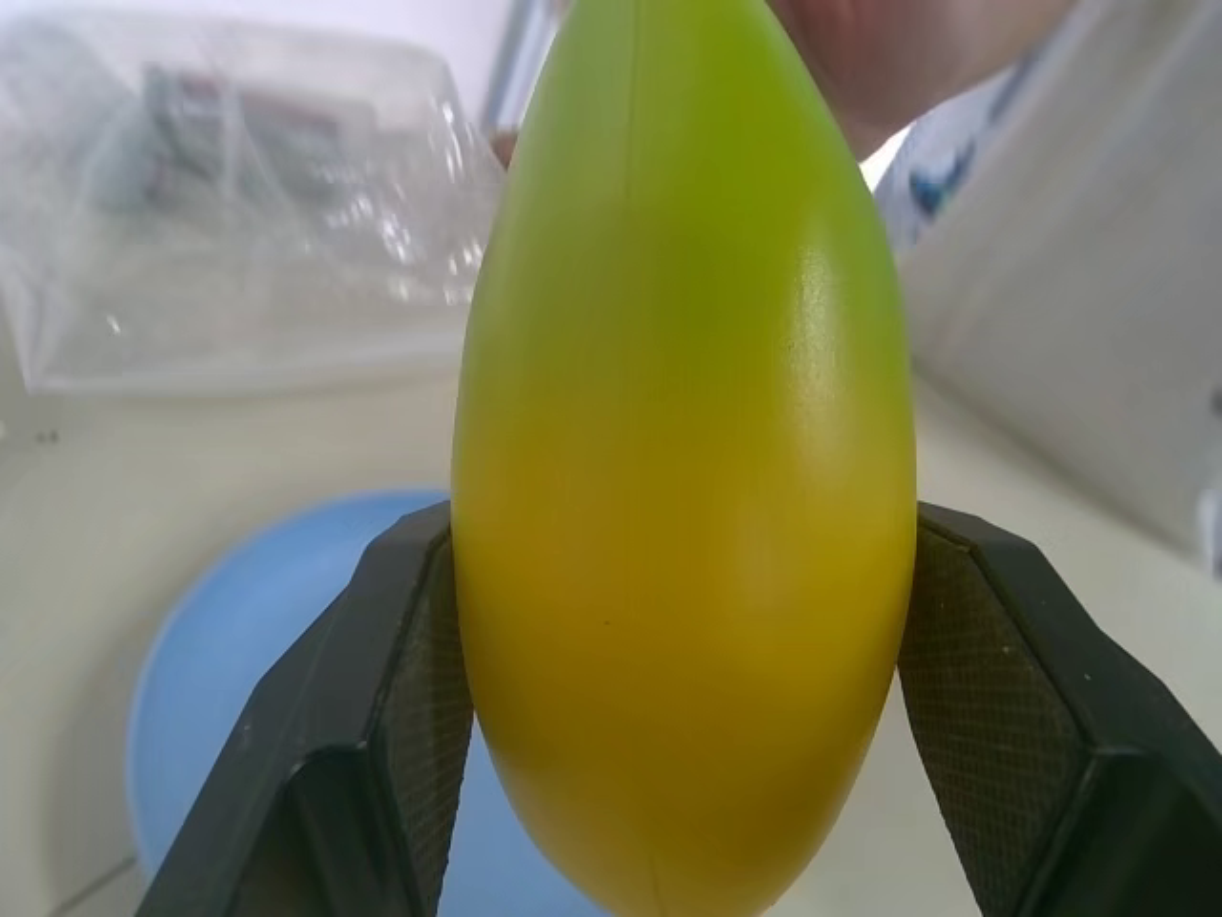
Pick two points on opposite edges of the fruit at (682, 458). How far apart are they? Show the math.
Real span ≈ 4.6 cm
Edge pixels: (455, 458), (913, 458)
Span in the image = 913 - 455 = 458 px
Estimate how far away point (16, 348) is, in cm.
29.6
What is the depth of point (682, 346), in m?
0.065
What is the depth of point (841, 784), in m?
0.079
